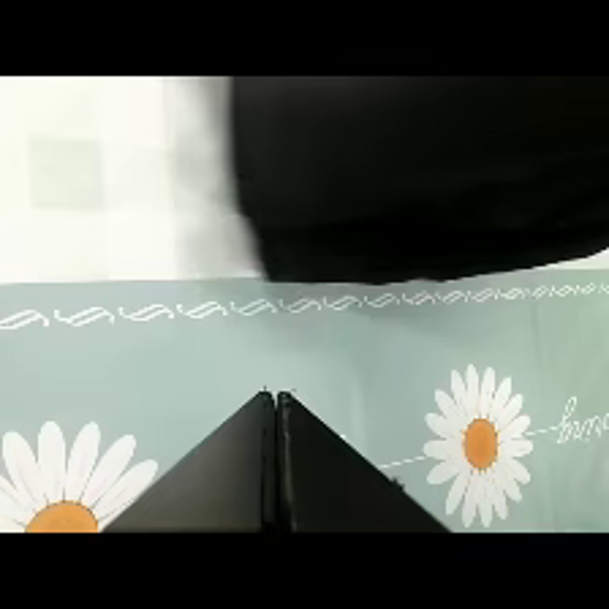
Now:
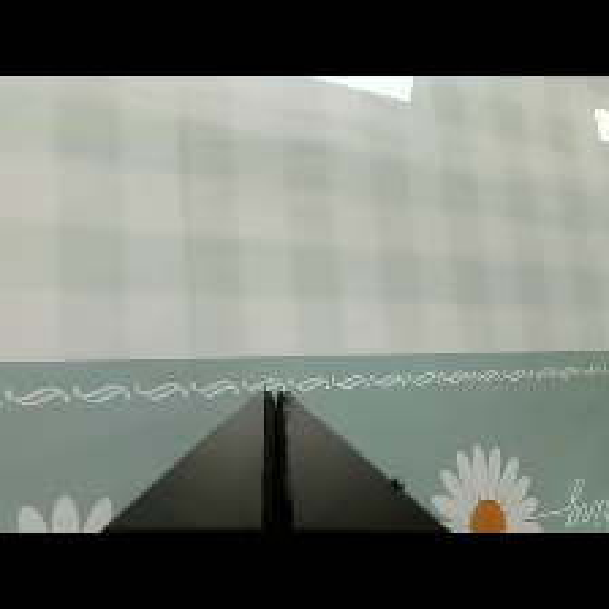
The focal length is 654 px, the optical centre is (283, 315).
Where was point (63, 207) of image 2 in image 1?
[34, 119]
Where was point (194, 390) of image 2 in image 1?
[180, 311]
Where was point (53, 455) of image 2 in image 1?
[36, 380]
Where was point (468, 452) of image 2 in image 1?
[463, 373]
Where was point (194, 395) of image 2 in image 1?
[180, 316]
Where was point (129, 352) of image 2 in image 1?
[111, 273]
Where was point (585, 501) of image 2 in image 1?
[577, 419]
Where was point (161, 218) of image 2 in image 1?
[141, 131]
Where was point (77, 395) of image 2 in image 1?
[58, 319]
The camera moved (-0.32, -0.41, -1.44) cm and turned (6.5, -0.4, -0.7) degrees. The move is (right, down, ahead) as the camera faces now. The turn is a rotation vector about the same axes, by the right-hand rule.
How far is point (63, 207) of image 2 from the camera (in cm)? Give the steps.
Same point in image 1: (34, 119)
Lens distortion: small
Corrected for the turn = (34, 119) rotated by (-6.5, 0.4, 0.7) degrees = (48, 195)
Parallax in x = 48 - 63 = -15 px
Pixels from centre = 48 - 283 = -235 px
Depth = (focal length × move right - pixels from centre × move ahead) / parallax = (654 × (-0.32) - (-235) × (-1.44)) / (-15) = (-209.28 - 338.4) / (-15) = -547.68 / (-15) = 36.5 cm
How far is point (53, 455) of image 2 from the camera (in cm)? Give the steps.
Same point in image 1: (36, 380)
Lens distortion: small
Corrected for the turn = (36, 380) rotated by (-6.5, 0.4, 0.7) degrees = (36, 453)
Parallax in x = 36 - 53 = -17 px
Pixels from centre = 36 - 283 = -247 px
Depth = (focal length × move right - pixels from centre × move ahead) / parallax = (654 × (-0.32) - (-247) × (-1.44)) / (-17) = (-209.28 - 355.68) / (-17) = -564.96 / (-17) = 33.2 cm
